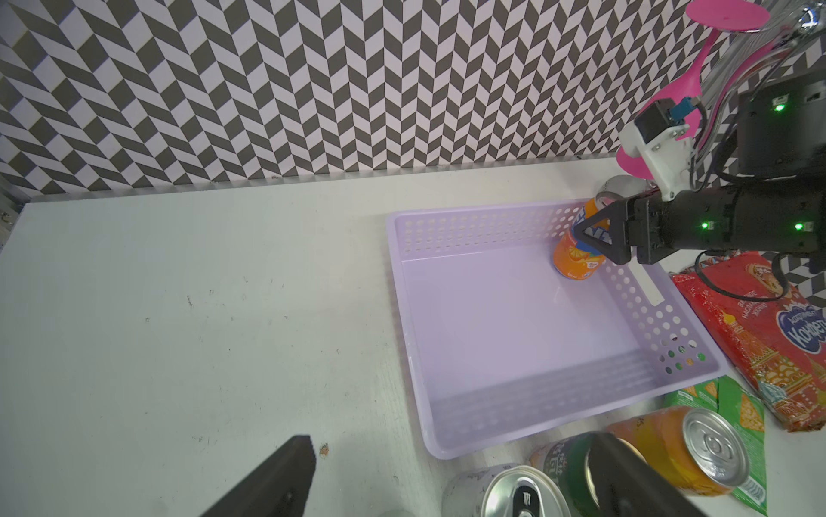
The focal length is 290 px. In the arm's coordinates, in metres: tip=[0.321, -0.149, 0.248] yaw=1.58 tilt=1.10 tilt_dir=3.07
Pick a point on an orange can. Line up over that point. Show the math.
Orange can: at (574, 263)
Where the gripper would land: (401, 480)
Gap right in the picture ≈ 0.234 m
Gap up in the picture ≈ 0.249 m
Picture right, in the arm's axes = (cos(yaw), sin(yaw)) = (cos(1.58), sin(1.58)) = (-0.009, 1.000)
Picture up, in the arm's axes = (-sin(yaw), cos(yaw)) = (-1.000, -0.009)
Move = gap right × picture right + gap up × picture up = 0.234 × (-0.009, 1.000) + 0.249 × (-1.000, -0.009) = (-0.251, 0.232) m
New position = tip + move = (0.321, -0.149) + (-0.251, 0.232) = (0.070, 0.083) m
Length of the move = √((-0.251)² + 0.232²) = 0.342 m
Lined up before moving (within 0.02 m)? 0.342 ≥ 0.02, so no
